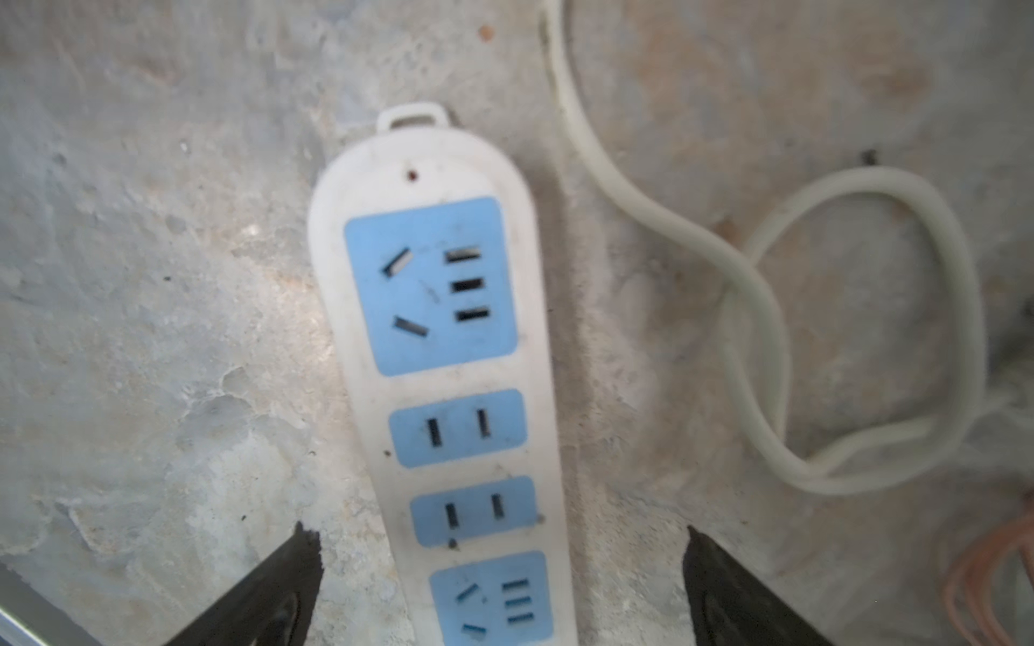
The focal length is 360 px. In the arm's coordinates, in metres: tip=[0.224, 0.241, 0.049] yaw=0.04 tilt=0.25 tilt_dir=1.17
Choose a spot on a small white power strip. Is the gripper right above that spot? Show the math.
Small white power strip: at (421, 211)
Spot straight below the gripper: (491, 534)
Offset right in the picture ~ -0.015 m
Offset up in the picture ~ 0.080 m
Picture right, in the arm's axes = (cos(yaw), sin(yaw)) = (cos(0.04), sin(0.04)) = (0.999, 0.040)
Picture up, in the arm's axes = (-sin(yaw), cos(yaw)) = (-0.040, 0.999)
Move = offset right * picture right + offset up * picture up = -0.015 * (0.999, 0.040) + 0.080 * (-0.040, 0.999) = (-0.018, 0.079) m
New position = tip + move = (0.224, 0.241) + (-0.018, 0.079) = (0.206, 0.320) m
Length of the move = sqrt((-0.018)**2 + 0.079**2) = 0.081 m
Lined up (within 0.02 m)? 0.081 >= 0.02, so no
